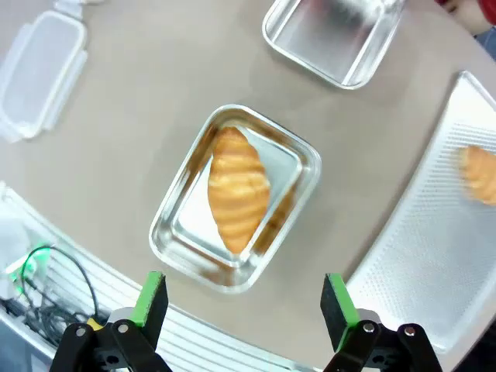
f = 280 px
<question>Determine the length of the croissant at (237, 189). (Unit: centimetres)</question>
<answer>14.1 cm.</answer>
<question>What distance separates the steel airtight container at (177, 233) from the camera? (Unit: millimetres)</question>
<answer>342 mm.</answer>
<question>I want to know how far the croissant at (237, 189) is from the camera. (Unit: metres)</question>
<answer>0.292 m.</answer>
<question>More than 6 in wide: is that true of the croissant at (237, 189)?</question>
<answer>No.</answer>
